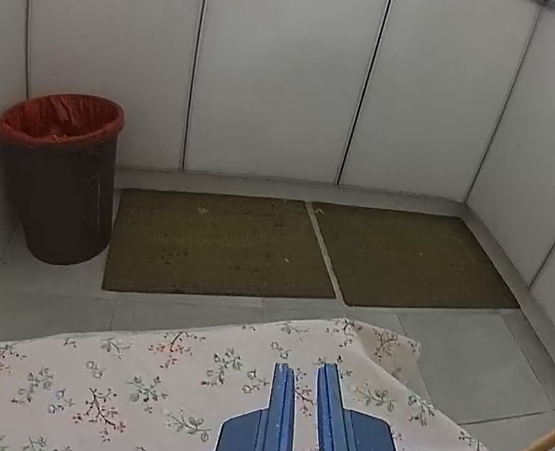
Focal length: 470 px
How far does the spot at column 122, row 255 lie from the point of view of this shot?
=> 100.4 centimeters.
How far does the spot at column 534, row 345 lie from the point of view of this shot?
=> 99.4 centimeters.
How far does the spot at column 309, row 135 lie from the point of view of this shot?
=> 116.6 centimeters.
